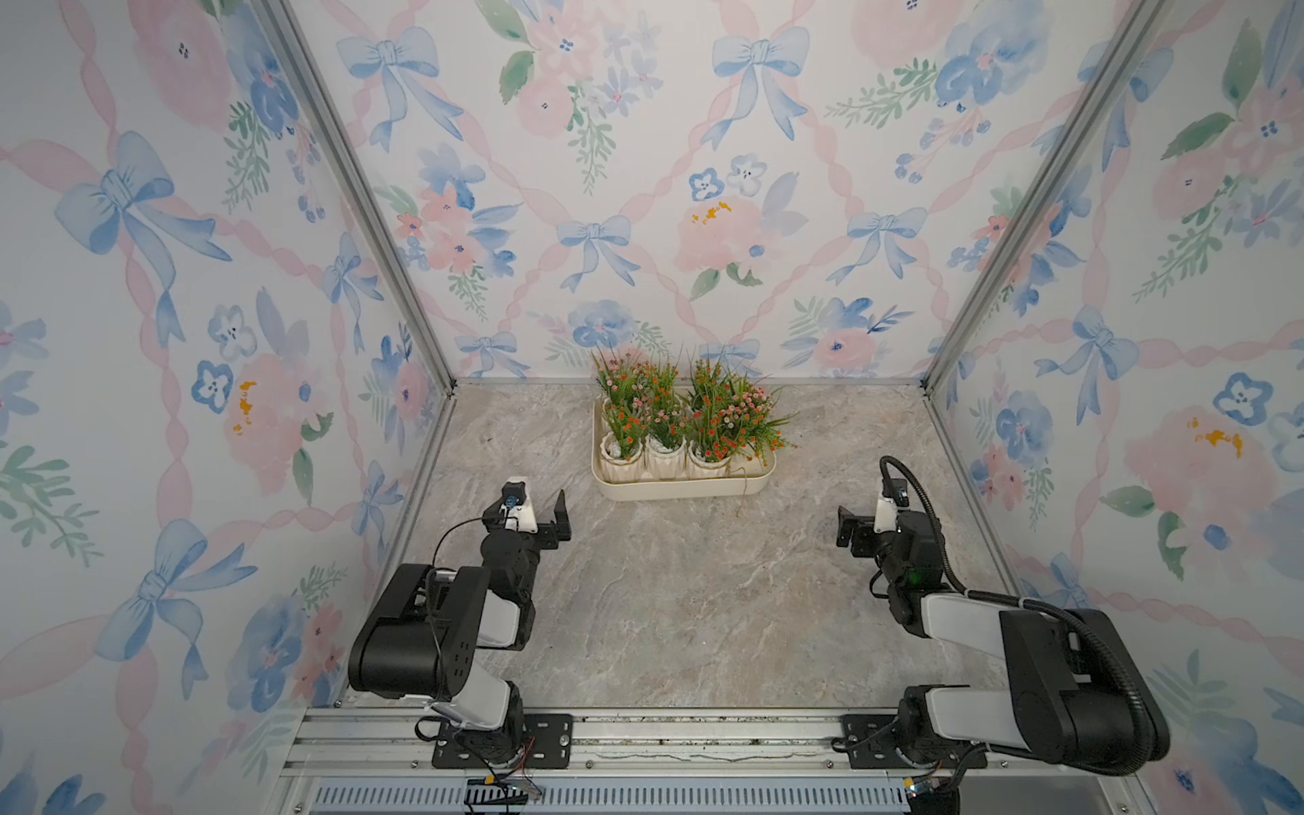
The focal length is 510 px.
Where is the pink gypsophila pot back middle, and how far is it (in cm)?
(667, 440), 101.7 cm
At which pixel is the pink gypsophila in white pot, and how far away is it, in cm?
(621, 379), 100.1 cm
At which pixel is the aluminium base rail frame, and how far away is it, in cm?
(793, 758), 74.9 cm
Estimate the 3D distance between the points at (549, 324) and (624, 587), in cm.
60.1
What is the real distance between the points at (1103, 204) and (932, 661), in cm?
77.6
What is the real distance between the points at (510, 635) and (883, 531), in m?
0.59
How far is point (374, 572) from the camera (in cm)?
97.6
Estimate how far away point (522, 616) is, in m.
0.71
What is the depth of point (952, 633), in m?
0.62
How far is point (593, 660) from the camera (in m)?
0.83
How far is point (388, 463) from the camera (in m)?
0.99
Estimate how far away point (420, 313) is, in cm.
109.2
